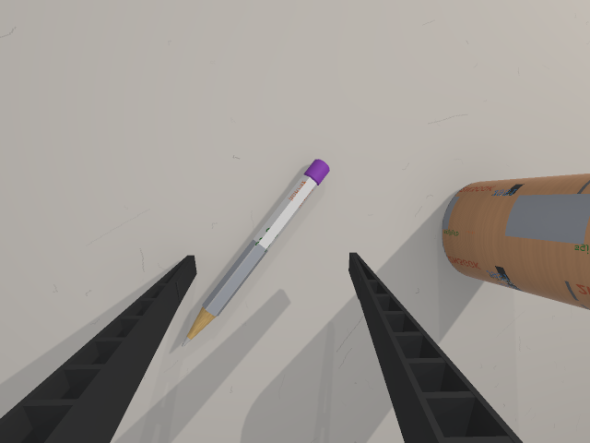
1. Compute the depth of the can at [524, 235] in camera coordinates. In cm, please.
I'd say 15.0 cm.
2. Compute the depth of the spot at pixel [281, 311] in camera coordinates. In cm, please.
I'd say 17.7 cm.
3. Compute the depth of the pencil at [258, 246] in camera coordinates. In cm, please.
I'd say 16.0 cm.
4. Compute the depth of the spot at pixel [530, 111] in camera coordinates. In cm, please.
I'd say 22.4 cm.
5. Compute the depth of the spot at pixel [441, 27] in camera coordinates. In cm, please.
I'd say 19.7 cm.
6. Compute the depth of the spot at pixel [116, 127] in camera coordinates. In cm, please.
I'd say 14.7 cm.
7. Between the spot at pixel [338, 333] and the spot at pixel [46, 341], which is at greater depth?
The more distant is the spot at pixel [338, 333].
